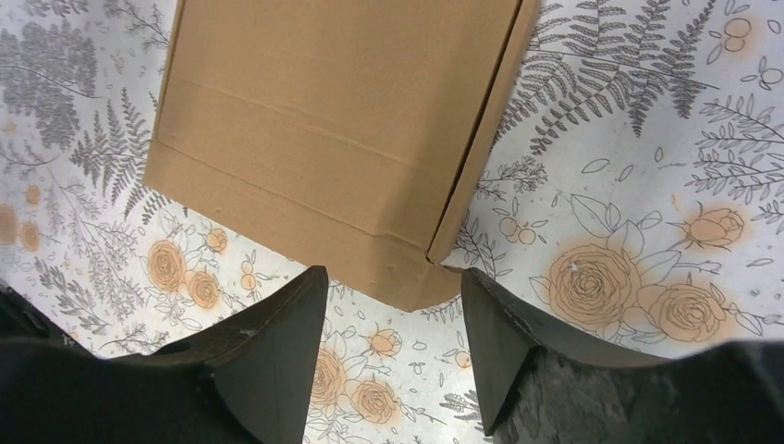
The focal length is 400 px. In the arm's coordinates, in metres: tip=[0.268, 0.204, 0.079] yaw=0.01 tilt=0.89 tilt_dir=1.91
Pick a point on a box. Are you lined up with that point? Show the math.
Box: pixel (333, 99)
Going straight down, the gripper lands at: (430, 260)
Gap right in the picture ≈ -0.049 m
Gap up in the picture ≈ 0.079 m
Picture right, in the arm's axes = (cos(yaw), sin(yaw)) = (cos(0.01), sin(0.01)) = (1.000, 0.010)
Picture up, in the arm's axes = (-sin(yaw), cos(yaw)) = (-0.010, 1.000)
Move = gap right * picture right + gap up * picture up = -0.049 * (1.000, 0.010) + 0.079 * (-0.010, 1.000) = (-0.050, 0.079) m
Goal = tip + move = (0.268, 0.204) + (-0.050, 0.079) = (0.218, 0.283) m
Distance to move = sqrt((-0.050)^2 + 0.079^2) = 0.093 m
Lined up (within 0.02 m)? 0.093 >= 0.02, so no
